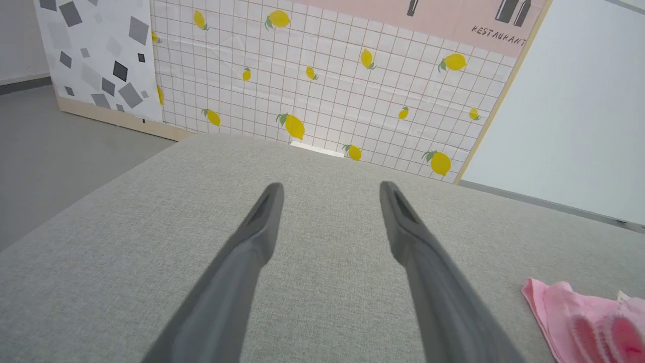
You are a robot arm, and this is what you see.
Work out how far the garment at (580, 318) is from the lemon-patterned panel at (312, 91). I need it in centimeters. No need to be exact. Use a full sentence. Measured point to point, the garment at (580, 318) and the lemon-patterned panel at (312, 91) are 84 cm apart.
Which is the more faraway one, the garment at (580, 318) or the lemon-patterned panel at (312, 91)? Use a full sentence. Comparing the lemon-patterned panel at (312, 91) and the garment at (580, 318), the more distant object is the lemon-patterned panel.
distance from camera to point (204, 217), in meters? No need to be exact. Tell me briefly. In camera coordinates, point (204, 217) has a depth of 0.27 m.
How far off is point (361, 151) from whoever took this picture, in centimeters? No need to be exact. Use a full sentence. From where the picture was taken, point (361, 151) is about 96 cm away.
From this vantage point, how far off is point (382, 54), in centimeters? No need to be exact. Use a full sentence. Relative to the camera, point (382, 54) sits at a depth of 79 cm.
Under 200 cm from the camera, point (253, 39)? Yes.
